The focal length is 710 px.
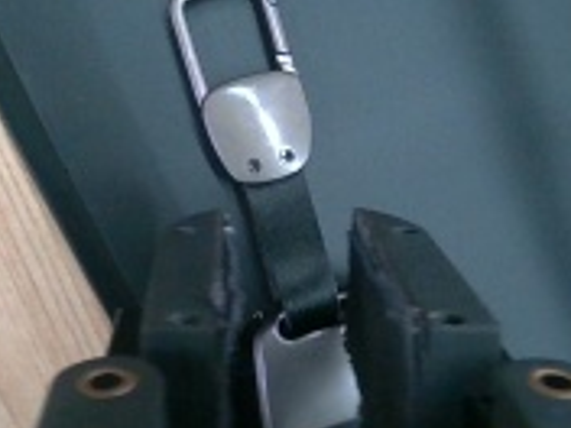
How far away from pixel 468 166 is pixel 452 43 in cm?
2.6

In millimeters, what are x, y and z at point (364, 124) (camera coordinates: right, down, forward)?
(16, -19, 150)

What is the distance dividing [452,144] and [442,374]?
8.7 centimetres

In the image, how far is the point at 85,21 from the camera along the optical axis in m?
0.14

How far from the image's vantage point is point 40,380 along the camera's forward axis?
0.14 meters

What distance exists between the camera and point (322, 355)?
12.5 cm

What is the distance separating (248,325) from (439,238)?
1.96 inches

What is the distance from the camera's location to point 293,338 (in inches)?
4.88

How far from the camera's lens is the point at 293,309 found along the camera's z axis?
12.4 centimetres

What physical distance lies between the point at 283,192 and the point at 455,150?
4.4cm

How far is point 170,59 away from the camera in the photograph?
144mm

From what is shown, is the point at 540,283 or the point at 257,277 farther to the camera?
the point at 540,283

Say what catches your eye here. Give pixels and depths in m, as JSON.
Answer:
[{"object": "black oval tray", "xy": [553, 85], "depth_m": 0.156}]

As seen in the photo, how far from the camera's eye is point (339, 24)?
0.15 m

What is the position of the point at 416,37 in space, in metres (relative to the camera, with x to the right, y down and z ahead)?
(0.027, -0.037, 0.152)

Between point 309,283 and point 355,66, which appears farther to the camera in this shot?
point 355,66

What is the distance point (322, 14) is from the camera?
149 mm
